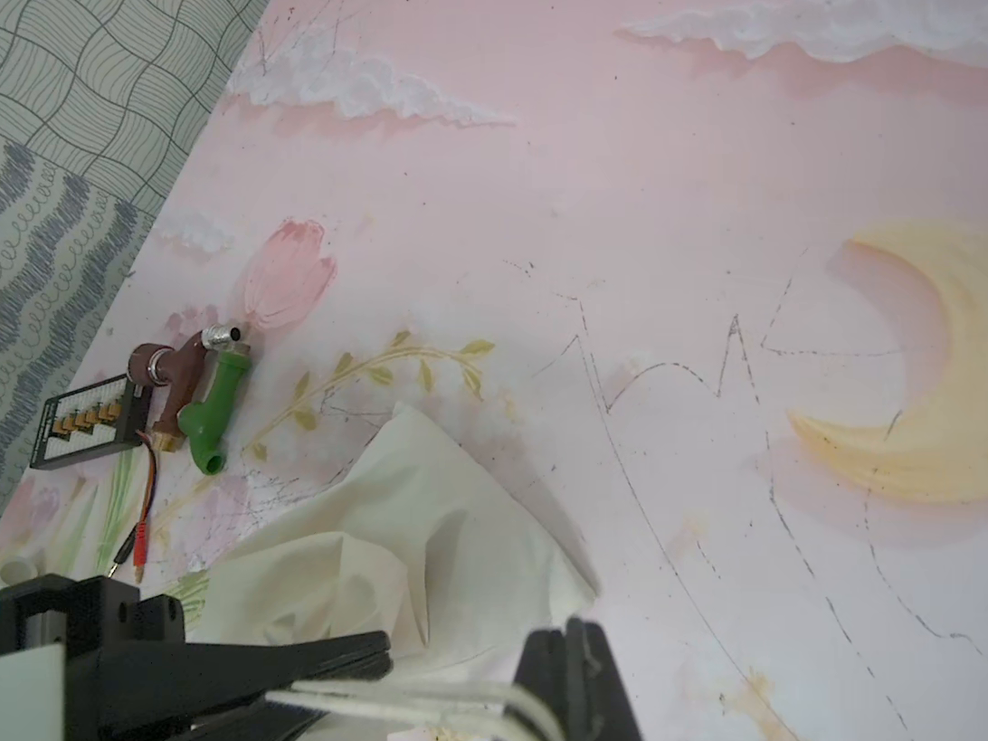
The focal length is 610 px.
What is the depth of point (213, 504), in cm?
51.6
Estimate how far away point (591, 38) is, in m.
0.517
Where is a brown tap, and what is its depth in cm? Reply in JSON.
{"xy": [160, 365], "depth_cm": 56.1}
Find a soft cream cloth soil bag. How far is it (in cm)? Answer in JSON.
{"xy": [461, 561], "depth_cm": 38.1}
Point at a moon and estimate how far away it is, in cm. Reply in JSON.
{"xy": [980, 436], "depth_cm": 31.6}
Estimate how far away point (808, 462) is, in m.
0.344
